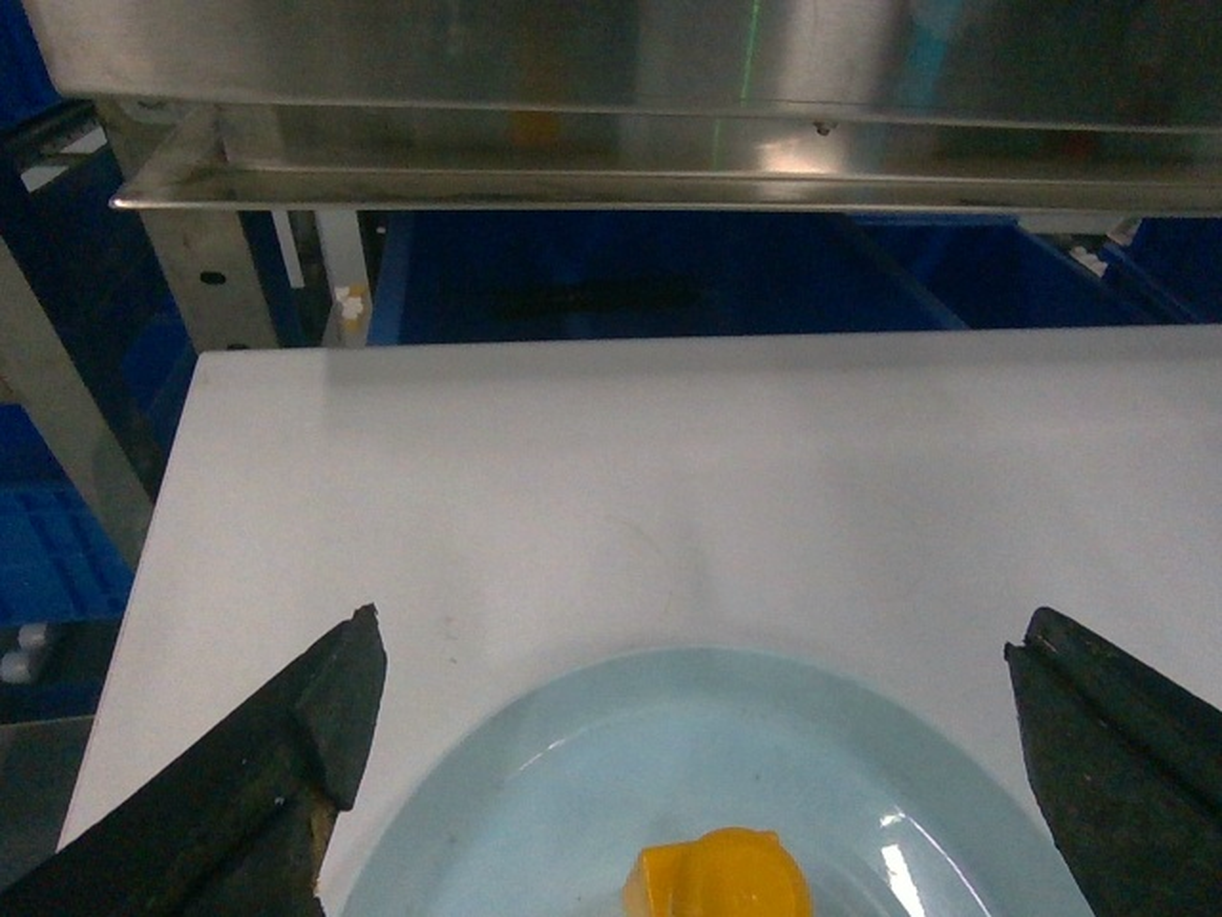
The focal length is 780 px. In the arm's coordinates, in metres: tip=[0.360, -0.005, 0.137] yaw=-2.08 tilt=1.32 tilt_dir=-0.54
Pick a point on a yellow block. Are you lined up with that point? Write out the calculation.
Yellow block: at (722, 875)
Where the gripper would land if it went straight down: (635, 860)
Gap right in the picture ≈ 0.014 m
Gap up in the picture ≈ -0.007 m
Picture right, in the arm's axes = (cos(yaw), sin(yaw)) = (cos(-2.08), sin(-2.08)) = (-0.487, -0.873)
Picture up, in the arm's axes = (-sin(yaw), cos(yaw)) = (0.873, -0.487)
Move = gap right × picture right + gap up × picture up = 0.014 × (-0.487, -0.873) + (-0.007) × (0.873, -0.487) = (-0.013, -0.009) m
Goal = tip + move = (0.360, -0.005) + (-0.013, -0.009) = (0.347, -0.014) m
Length of the move = √((-0.013)² + (-0.009)²) = 0.016 m
Lined up (within 0.02 m)? 0.016 < 0.02, so yes
